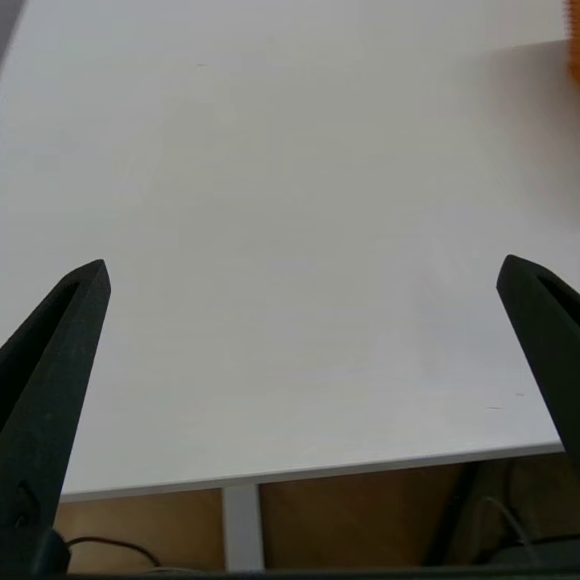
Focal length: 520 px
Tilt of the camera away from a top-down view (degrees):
34
